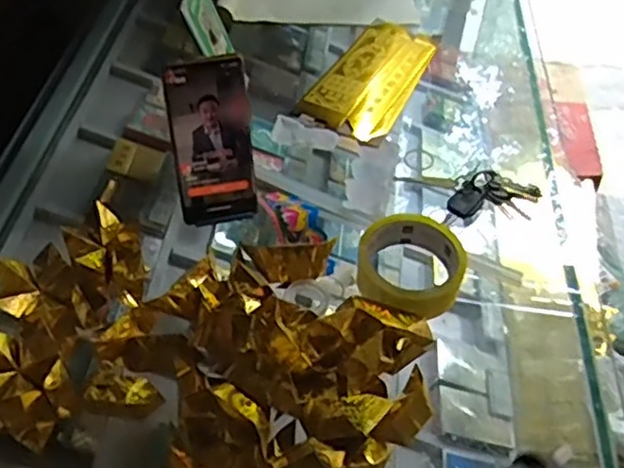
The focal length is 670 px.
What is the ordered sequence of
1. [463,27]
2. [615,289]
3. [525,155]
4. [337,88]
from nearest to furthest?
[337,88]
[615,289]
[525,155]
[463,27]

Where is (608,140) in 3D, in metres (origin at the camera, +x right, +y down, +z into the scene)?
(0.847, -0.269, 1.964)

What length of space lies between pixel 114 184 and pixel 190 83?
0.617 ft

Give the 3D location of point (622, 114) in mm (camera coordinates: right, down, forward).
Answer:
(947, -365, 2098)

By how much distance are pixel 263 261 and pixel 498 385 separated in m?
0.316

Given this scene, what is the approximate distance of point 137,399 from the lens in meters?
0.512

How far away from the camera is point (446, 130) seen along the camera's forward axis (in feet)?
3.407

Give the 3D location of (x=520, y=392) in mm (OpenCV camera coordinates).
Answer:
(244, 185, 798)

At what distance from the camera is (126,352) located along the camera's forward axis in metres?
0.549

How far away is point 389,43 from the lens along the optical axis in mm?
873

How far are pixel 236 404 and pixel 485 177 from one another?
0.363 metres

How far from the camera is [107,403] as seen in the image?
1.668ft

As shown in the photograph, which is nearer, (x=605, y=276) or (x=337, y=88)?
(x=337, y=88)

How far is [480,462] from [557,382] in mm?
142

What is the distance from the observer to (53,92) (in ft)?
2.713

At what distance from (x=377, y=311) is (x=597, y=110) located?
1857 millimetres

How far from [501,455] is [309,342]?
31.4 centimetres

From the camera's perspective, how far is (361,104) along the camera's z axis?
803 mm

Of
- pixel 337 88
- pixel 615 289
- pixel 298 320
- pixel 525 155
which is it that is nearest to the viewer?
pixel 298 320

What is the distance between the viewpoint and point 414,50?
86.5 centimetres

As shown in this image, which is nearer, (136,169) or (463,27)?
(136,169)

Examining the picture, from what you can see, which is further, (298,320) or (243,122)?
(243,122)

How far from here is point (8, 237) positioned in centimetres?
67.8
